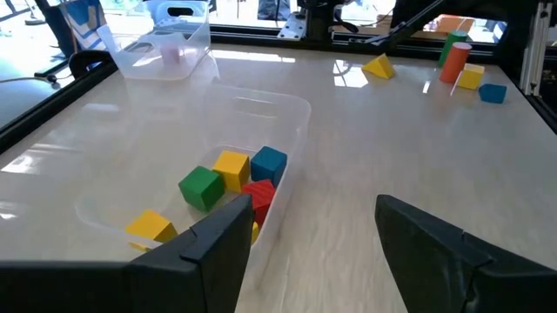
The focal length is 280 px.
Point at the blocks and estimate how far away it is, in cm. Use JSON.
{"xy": [231, 183], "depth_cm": 29.3}
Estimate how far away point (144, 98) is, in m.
0.451
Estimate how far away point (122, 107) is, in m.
0.433
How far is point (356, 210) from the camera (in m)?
0.293
